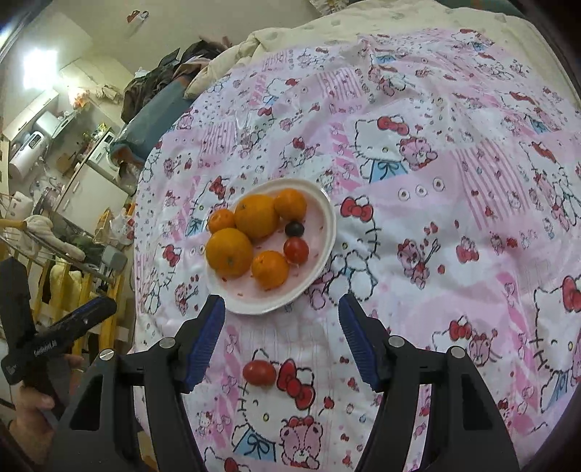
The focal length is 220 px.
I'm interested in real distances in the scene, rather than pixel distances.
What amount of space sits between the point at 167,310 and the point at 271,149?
327 mm

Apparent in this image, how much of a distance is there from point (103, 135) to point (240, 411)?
3.133 metres

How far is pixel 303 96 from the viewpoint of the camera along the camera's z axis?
391mm

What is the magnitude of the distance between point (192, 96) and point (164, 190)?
46.8 centimetres

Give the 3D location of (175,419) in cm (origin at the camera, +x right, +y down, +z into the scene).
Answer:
(-2.8, 4.8, 4.1)

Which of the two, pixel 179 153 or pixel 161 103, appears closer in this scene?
pixel 179 153

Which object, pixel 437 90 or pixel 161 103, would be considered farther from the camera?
pixel 161 103

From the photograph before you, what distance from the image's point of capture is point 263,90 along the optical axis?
18.50 inches

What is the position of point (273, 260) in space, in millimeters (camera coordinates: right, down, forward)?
(-9, 21, 253)

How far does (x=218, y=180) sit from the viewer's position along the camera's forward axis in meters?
0.413

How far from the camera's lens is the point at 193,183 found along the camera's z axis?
46.0cm

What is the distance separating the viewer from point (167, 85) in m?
0.639

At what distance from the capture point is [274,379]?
0.211 m

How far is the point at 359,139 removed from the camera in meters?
0.301

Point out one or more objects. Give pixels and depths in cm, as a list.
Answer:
- pink cartoon-print cloth (454, 225): 18.5 cm
- white plate (323, 232): 26.1 cm
- cherry tomato (296, 251): 25.4 cm
- dark grape (294, 229): 28.5 cm
- loose red tomato (259, 372): 20.9 cm

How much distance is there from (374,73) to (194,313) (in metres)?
0.513

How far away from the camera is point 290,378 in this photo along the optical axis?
0.206 m

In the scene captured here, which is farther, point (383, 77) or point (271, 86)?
point (271, 86)
